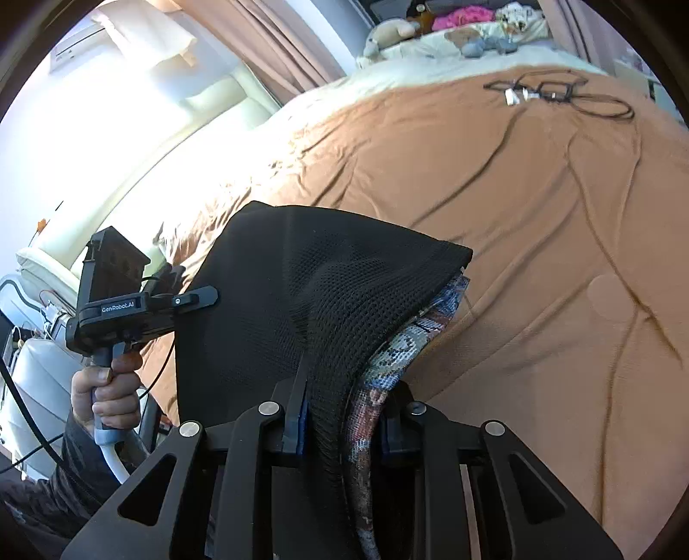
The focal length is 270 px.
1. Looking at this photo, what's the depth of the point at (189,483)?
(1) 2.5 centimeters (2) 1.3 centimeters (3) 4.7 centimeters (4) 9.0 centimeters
3
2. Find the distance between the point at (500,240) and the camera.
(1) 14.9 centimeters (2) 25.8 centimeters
2
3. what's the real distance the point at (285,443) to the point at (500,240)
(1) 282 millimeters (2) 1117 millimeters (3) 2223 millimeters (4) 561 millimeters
1
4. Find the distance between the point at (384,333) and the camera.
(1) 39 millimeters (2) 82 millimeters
2
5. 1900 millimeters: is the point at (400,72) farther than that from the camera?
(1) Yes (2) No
2
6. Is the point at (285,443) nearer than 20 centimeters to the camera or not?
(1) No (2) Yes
2
